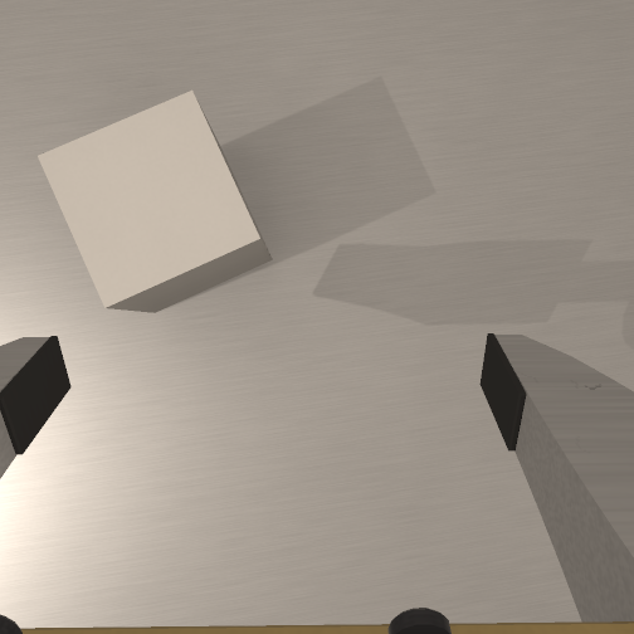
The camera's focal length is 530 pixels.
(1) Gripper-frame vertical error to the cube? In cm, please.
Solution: The vertical component of the cube's offset from the gripper axis, in the wrist image, is 2.1 cm up.
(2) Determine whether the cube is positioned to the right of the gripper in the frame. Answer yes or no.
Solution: No.
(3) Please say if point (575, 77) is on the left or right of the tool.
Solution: To center on point (575, 77), the arm must translate right.
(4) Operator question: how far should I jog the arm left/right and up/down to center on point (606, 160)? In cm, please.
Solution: Centering the claw on point (606, 160) means moving it 8.7 cm right and 2.1 cm up.
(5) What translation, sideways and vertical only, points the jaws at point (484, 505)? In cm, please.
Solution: To face point (484, 505) head-on, the hand should translate 5.0 cm right and 5.8 cm down.
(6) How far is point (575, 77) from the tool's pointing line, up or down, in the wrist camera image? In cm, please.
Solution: According to the wrist camera, point (575, 77) sits relative to the claw's center line at 4.2 cm up.
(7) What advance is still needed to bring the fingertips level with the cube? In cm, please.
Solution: In the pointing direction, the distance still to close between the jaws and the cube is 2.3 cm.
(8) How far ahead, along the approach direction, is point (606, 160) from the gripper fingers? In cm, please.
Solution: Depth-wise, along the approach, point (606, 160) lies in front of the fingers by 6.6 cm.
